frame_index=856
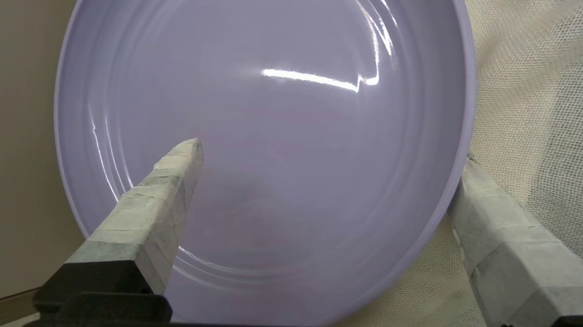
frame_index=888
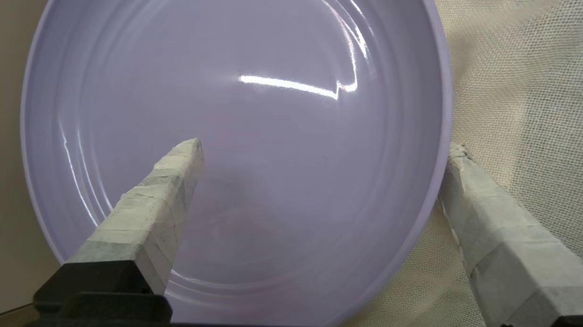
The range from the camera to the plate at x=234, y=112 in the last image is 0.143 m.
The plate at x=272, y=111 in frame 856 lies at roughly 0.133 m from the camera.
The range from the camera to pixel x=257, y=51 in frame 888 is 0.141 m.
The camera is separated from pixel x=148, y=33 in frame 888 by 0.156 m.
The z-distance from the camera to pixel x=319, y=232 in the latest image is 0.125 m.
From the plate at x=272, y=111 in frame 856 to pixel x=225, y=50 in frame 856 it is 0.041 m.
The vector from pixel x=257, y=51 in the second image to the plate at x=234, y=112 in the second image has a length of 0.030 m.
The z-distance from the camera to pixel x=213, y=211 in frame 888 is 0.140 m.
